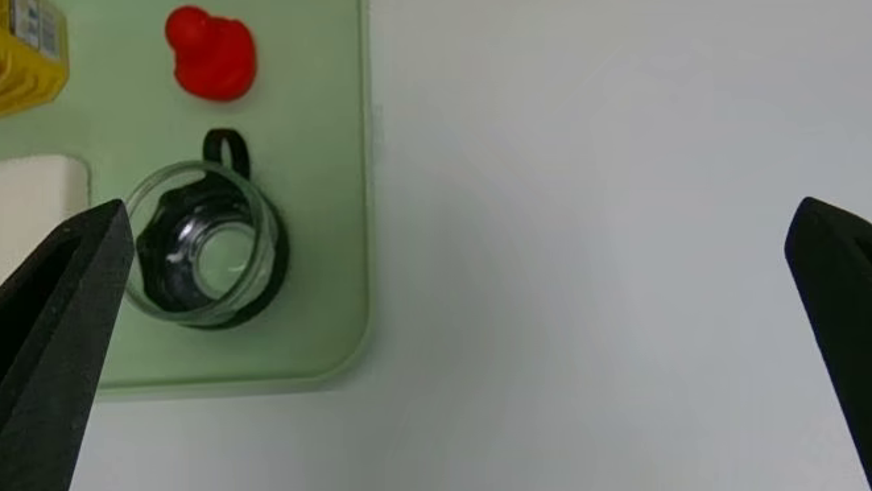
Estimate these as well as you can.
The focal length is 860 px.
Prompt: Would the red toy duck need to be nudged right or left to be horizontally centred in the image?
1: right
2: left
Response: 1

Prompt: Is the red toy duck more than 1 in in width?
1: Yes
2: No
Response: 1

Prompt: The white block at (33, 188) is the destination. Which way should the red toy duck be pushed: left or right?
1: right
2: left
Response: 2

Prompt: Which way, up or down in the image, would the red toy duck have to slide to end up at the white block at (33, 188)?
1: up
2: down
Response: 2

